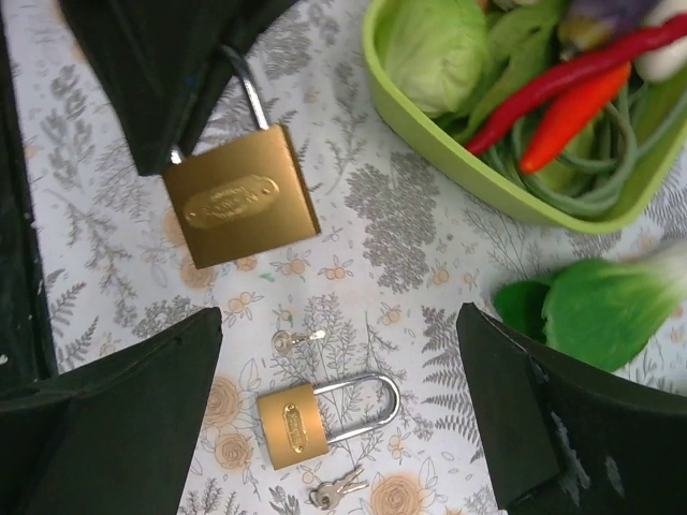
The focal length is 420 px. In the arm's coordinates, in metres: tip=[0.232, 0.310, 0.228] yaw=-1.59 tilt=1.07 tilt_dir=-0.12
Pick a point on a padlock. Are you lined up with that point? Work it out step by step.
Padlock: pixel (239, 197)
Spot straight below the gripper: (297, 330)
Offset right in the image ≈ -0.039 m
Offset up in the image ≈ 0.052 m
Image right, in the arm's axes = (cos(yaw), sin(yaw)) = (cos(-1.59), sin(-1.59)) = (-0.019, -1.000)
Image up, in the arm's axes = (-sin(yaw), cos(yaw)) = (1.000, -0.019)
Move = offset right * image right + offset up * image up = -0.039 * (-0.019, -1.000) + 0.052 * (1.000, -0.019) = (0.053, 0.038) m
New position = tip + move = (0.232, 0.310) + (0.053, 0.038) = (0.285, 0.348) m
Length of the move = sqrt(0.053^2 + 0.038^2) = 0.065 m
Lined up (within 0.02 m)? 0.065 >= 0.02, so no
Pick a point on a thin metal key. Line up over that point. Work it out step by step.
Thin metal key: pixel (325, 498)
Spot straight below the gripper: (297, 330)
Offset right in the image ≈ 0.026 m
Offset up in the image ≈ -0.134 m
Image right, in the arm's axes = (cos(yaw), sin(yaw)) = (cos(-1.59), sin(-1.59)) = (-0.019, -1.000)
Image up, in the arm's axes = (-sin(yaw), cos(yaw)) = (1.000, -0.019)
Move = offset right * image right + offset up * image up = 0.026 * (-0.019, -1.000) + (-0.134) * (1.000, -0.019) = (-0.134, -0.023) m
New position = tip + move = (0.232, 0.310) + (-0.134, -0.023) = (0.098, 0.287) m
Length of the move = sqrt((-0.134)^2 + (-0.023)^2) = 0.136 m
Lined up already (within 0.02 m)? 0.136 >= 0.02, so no
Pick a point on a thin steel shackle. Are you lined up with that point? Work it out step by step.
Thin steel shackle: pixel (370, 376)
Spot straight below the gripper: (297, 330)
Offset right in the image ≈ 0.061 m
Offset up in the image ≈ -0.037 m
Image right, in the arm's axes = (cos(yaw), sin(yaw)) = (cos(-1.59), sin(-1.59)) = (-0.019, -1.000)
Image up, in the arm's axes = (-sin(yaw), cos(yaw)) = (1.000, -0.019)
Move = offset right * image right + offset up * image up = 0.061 * (-0.019, -1.000) + (-0.037) * (1.000, -0.019) = (-0.038, -0.060) m
New position = tip + move = (0.232, 0.310) + (-0.038, -0.060) = (0.194, 0.250) m
Length of the move = sqrt((-0.038)^2 + (-0.060)^2) = 0.071 m
Lined up (within 0.02 m)? 0.071 >= 0.02, so no
